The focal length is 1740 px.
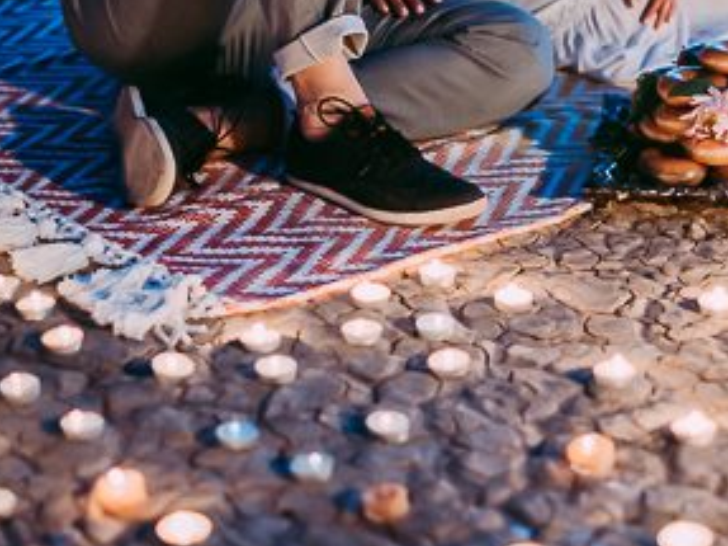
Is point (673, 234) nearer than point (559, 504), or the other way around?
point (559, 504)

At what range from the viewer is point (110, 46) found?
2.89m

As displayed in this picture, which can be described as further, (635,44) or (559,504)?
(635,44)

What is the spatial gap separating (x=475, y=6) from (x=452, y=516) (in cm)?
122

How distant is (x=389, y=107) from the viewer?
2.88 meters

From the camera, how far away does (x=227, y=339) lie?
237cm

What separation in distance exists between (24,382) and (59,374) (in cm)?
8

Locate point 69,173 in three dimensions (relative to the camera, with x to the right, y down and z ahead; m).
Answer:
(-0.49, -0.16, 2.90)

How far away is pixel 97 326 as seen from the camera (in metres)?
2.41

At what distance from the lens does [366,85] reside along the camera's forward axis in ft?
9.34

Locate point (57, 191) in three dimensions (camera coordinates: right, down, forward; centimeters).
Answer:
(-50, -13, 283)

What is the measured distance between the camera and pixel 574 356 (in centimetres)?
232

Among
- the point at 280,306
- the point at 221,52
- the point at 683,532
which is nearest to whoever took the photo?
the point at 683,532

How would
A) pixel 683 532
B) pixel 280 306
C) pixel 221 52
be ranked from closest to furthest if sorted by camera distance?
pixel 683 532 < pixel 280 306 < pixel 221 52

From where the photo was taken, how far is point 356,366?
229cm

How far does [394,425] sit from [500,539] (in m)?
0.24

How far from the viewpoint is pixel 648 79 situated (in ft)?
9.26

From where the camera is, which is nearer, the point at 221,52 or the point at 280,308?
the point at 280,308

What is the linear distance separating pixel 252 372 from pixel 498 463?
0.38 m

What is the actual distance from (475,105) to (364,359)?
30.8 inches

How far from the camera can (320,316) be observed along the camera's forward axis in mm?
2427

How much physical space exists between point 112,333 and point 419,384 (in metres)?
0.44

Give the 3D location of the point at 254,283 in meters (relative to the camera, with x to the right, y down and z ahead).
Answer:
(-0.16, 0.01, 2.50)
